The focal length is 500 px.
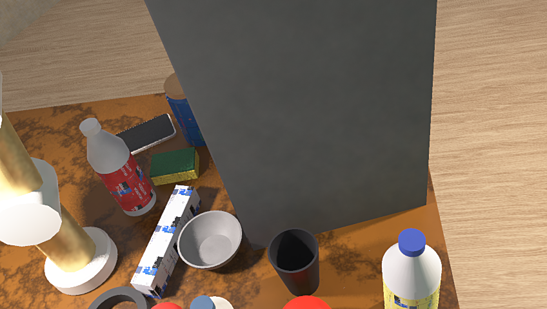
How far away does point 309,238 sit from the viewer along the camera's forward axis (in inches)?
28.45

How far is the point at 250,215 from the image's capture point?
758 mm

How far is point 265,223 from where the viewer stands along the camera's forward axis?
2.554 ft

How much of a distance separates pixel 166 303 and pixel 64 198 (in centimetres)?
38.3

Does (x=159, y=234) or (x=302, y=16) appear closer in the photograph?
(x=302, y=16)

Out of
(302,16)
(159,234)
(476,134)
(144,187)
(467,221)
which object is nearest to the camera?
(302,16)

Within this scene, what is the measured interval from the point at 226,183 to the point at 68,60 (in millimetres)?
2171

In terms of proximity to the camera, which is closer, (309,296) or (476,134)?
(309,296)

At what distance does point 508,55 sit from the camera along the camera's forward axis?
6.457ft

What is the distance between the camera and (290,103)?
24.07 inches

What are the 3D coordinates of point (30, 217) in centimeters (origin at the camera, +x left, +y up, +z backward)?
(33.5, -8.7, -69.5)

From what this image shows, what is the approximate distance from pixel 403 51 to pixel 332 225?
13.13 inches

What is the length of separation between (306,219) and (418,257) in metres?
0.245

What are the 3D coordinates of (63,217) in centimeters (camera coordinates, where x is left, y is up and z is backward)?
(31.8, -9.5, -76.3)

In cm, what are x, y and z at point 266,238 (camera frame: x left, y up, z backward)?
(1.2, -13.5, -80.8)

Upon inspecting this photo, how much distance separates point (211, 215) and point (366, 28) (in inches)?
17.14

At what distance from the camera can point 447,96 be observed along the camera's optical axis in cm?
188.5

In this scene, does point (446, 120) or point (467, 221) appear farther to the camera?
point (446, 120)

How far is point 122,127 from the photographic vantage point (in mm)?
1098

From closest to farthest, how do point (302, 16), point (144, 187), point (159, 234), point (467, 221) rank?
point (302, 16) → point (159, 234) → point (144, 187) → point (467, 221)

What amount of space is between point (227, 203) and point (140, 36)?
1914 millimetres

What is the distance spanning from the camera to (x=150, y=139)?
104.3 cm

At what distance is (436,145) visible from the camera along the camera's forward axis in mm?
1742
